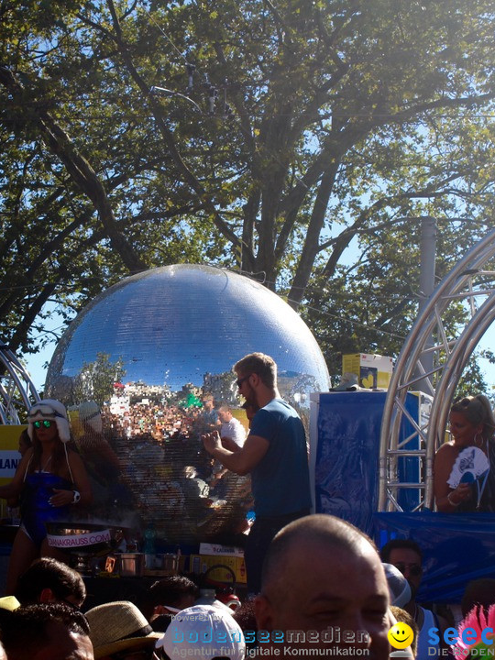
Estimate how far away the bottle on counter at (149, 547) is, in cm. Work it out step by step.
Edges: (148, 527), (147, 562)
Real span ≈ 25.7 cm
Span in the image = √((148 − 147)² + (562 − 527)²) = 35 px
Focal length ≈ 1000 px
Depth = focal length × real span / span in the image = 1000 × 25.7 / 35 = 734.3 cm
